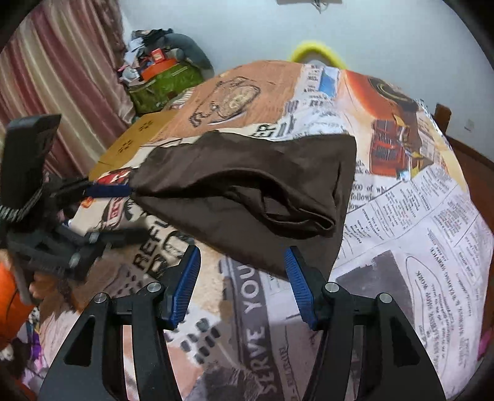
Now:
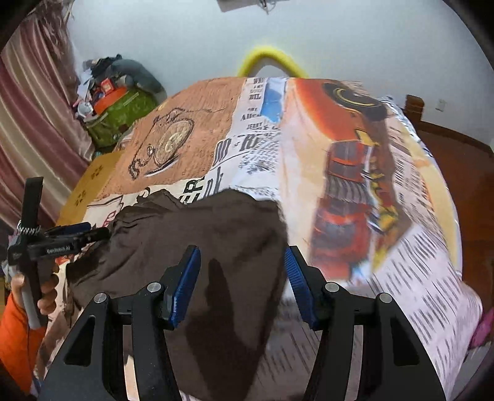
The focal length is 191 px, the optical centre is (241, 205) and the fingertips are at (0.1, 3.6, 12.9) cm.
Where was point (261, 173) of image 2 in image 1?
[331, 118]
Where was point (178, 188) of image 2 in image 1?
[250, 129]
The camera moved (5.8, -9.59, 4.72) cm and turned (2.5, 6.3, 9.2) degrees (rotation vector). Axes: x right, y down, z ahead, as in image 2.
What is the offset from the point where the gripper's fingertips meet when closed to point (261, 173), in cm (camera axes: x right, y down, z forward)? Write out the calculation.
Same point in image 1: (331, 118)
Lens distortion: too large to triangulate
Estimated depth ≈ 19.4 cm
Right of the camera = (x - centre x) × depth / focal length = (261 - 241) × 19.4 / 191 = 2.0 cm
Down from the camera = (y - centre y) × depth / focal length = (173 - 205) × 19.4 / 191 = -3.3 cm
Offset = (right, down, depth) - fingertips = (2.0, -3.3, 19.4) - (0.1, 3.6, 12.9) = (1.9, -6.9, 6.5) cm
Between the fingers? no
